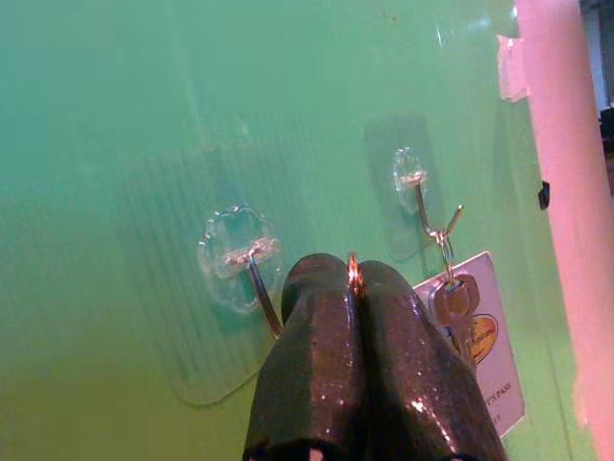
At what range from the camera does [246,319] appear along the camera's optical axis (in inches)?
4.84

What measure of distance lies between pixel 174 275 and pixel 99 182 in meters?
0.029

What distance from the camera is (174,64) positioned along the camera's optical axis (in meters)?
0.116

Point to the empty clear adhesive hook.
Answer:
(243, 256)

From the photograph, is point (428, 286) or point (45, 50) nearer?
point (45, 50)

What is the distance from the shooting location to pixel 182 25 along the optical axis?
0.388 ft

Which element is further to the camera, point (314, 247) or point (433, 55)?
point (433, 55)

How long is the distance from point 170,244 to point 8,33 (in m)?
0.055

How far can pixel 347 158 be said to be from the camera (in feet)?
0.538

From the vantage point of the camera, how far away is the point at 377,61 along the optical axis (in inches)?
7.42

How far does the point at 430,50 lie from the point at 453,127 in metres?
0.043

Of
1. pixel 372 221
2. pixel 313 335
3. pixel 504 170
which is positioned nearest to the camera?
pixel 313 335

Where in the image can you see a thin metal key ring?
(351, 271)

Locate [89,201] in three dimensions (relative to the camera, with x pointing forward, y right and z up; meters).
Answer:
(0.097, -0.049, 0.007)

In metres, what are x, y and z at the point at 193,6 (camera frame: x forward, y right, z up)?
(0.121, -0.032, 0.064)

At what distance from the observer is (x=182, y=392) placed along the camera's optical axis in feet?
0.354

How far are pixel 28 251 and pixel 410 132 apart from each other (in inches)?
6.36

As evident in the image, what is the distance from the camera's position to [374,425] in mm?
61

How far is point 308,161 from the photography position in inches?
5.82
